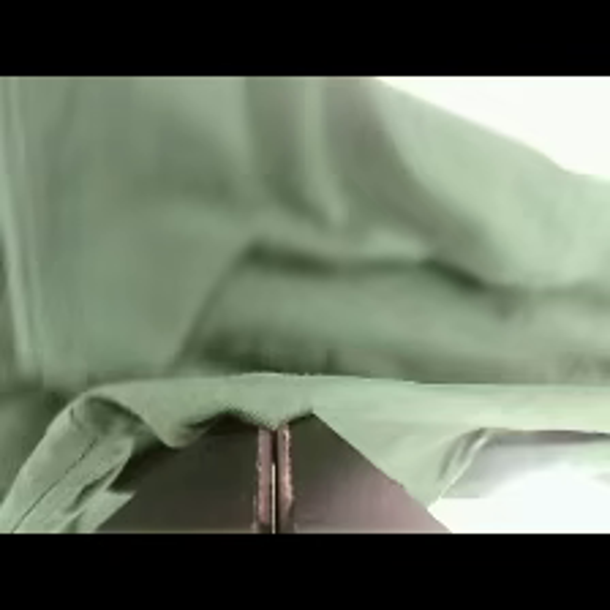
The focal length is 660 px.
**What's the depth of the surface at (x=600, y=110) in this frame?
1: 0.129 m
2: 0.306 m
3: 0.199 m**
2

